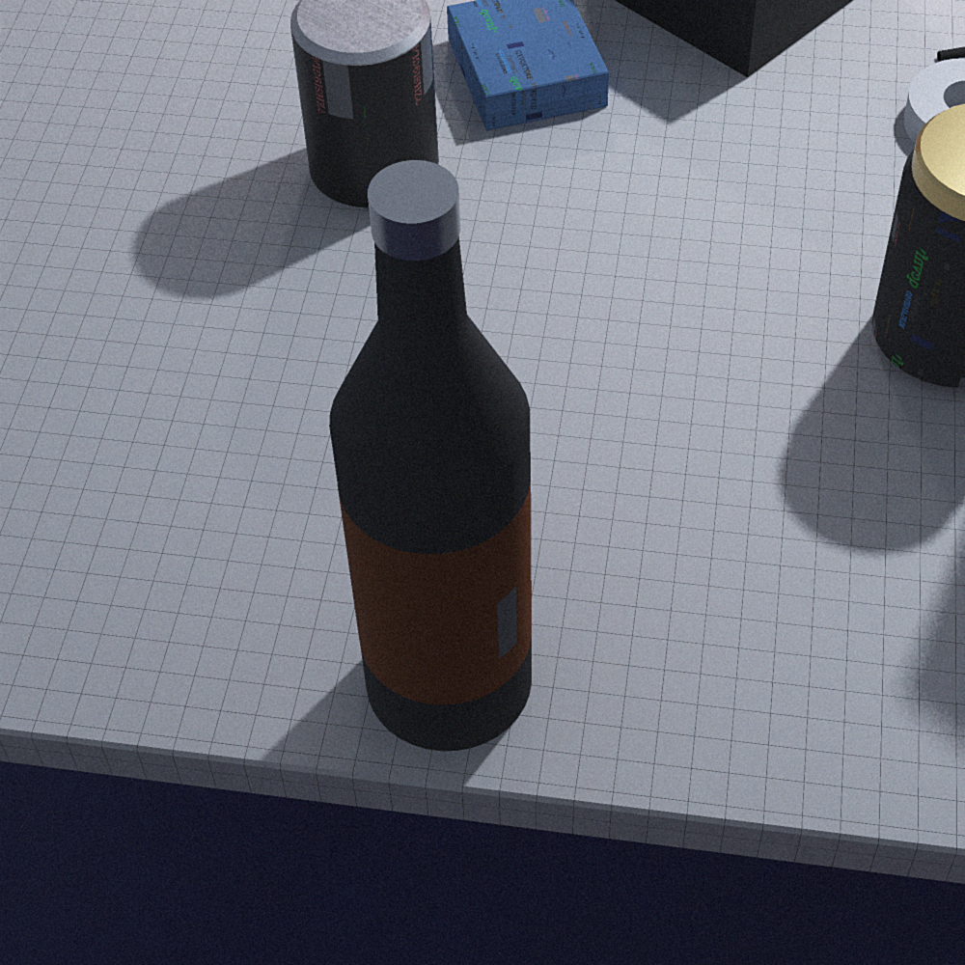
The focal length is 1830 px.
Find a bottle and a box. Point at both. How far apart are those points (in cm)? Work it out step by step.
Bottle: pixel (434, 484), depth ~ 66.6 cm
Box: pixel (526, 60), depth ~ 106.4 cm
Gap in the image plane ~ 25.0 cm
Depth gap = 106.4 - 66.6 = 39.8 cm
Distance = sqrt(gap in the image plane**2 + depth gap**2) = sqrt(25.0**2 + 39.8**2) = 47.0 cm
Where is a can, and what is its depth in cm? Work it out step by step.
Position in the image: (364, 90)
Opposite edges: (301, 106), (435, 98)
Apparent size = sqrt((435 - 301)**2 + (106 - 98)**2) = 134 px
True size ~ 7.2 cm
Distance from the camera = focal length * true size / apparent size = 1830 * 7.2 / 134 = 98.3 cm
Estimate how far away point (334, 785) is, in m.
0.82
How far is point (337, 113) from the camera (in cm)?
97.2
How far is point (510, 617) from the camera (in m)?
0.76
